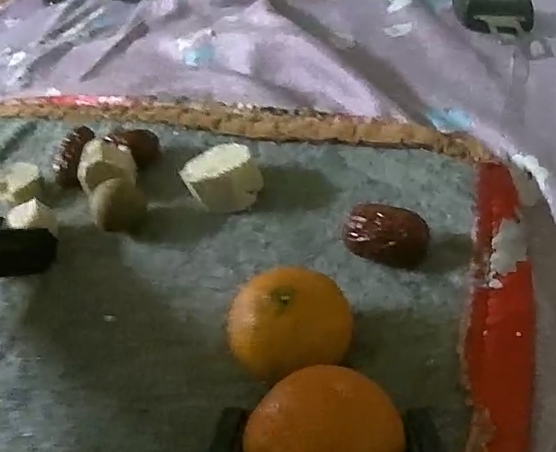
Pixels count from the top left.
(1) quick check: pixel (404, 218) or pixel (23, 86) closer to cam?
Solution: pixel (404, 218)
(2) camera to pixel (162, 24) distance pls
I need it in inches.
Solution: 15.5 inches
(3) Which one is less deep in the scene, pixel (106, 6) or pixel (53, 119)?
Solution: pixel (53, 119)
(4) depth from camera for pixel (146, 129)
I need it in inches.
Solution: 9.4 inches
